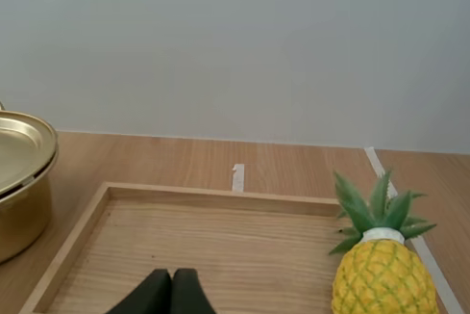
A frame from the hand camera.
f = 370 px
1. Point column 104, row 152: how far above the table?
0.0 centimeters.
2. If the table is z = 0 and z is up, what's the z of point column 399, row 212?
6.8 centimeters.
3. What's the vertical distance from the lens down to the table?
22.4 centimeters.
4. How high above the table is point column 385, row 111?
5.1 centimeters.
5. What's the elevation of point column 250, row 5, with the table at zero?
16.4 centimeters.
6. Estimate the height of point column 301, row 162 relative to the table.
0.0 centimeters.
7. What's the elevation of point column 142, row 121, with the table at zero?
2.1 centimeters.
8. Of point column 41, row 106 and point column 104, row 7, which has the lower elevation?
Point column 41, row 106.
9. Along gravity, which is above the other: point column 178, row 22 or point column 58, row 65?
Point column 178, row 22.
